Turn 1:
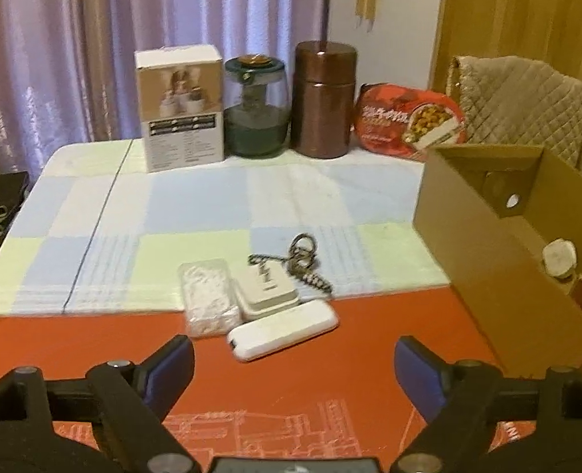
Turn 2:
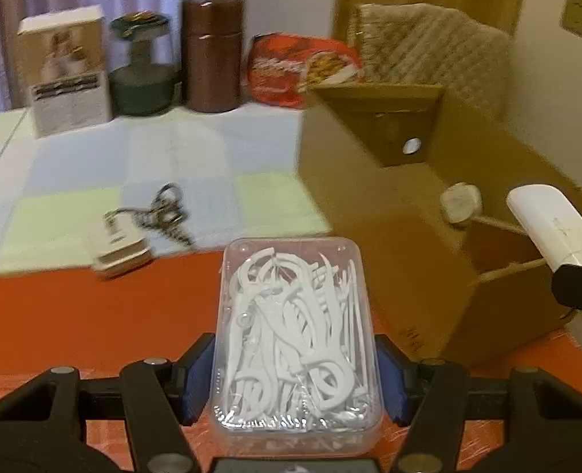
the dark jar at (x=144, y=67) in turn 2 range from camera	62.0 centimeters
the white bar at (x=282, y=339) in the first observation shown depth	41.0 centimeters
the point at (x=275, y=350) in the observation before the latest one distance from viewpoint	40.6 centimeters
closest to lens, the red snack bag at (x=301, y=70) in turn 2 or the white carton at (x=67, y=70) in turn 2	the white carton
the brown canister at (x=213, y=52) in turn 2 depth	63.1 centimeters
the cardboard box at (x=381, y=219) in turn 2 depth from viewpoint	35.7 centimeters
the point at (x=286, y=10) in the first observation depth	142.2 centimeters
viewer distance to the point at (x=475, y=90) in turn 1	76.6 centimeters
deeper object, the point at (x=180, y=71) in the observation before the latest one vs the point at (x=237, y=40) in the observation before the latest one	the point at (x=237, y=40) in the observation before the latest one
